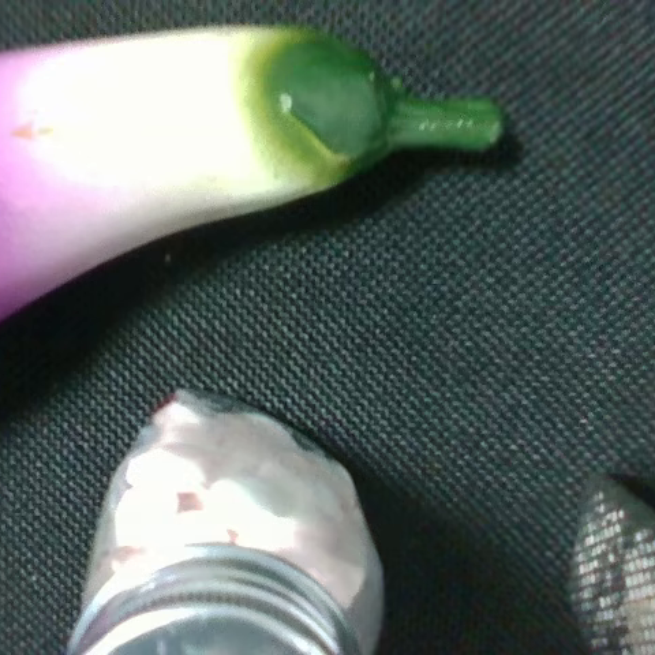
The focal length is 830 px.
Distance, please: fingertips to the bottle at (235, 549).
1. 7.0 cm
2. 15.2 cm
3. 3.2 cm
3
